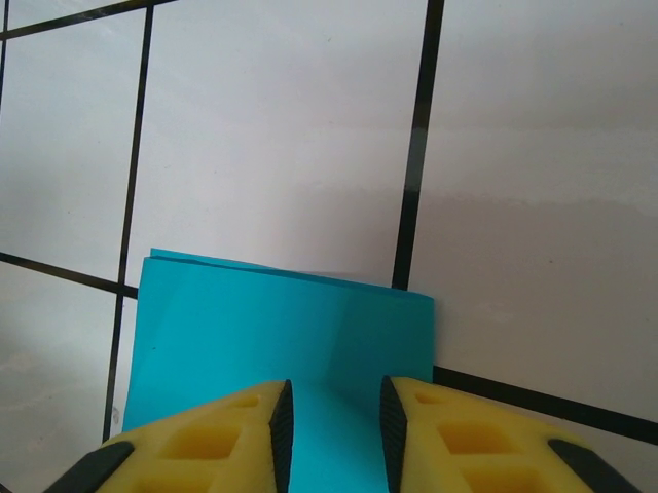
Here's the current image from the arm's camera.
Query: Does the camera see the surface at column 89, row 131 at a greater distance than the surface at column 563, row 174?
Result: Yes
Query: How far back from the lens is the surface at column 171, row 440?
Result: About 2.6 in
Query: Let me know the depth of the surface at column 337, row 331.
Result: About 3.9 in
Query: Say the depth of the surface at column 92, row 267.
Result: About 5.9 in
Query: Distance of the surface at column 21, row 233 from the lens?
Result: About 6.8 in
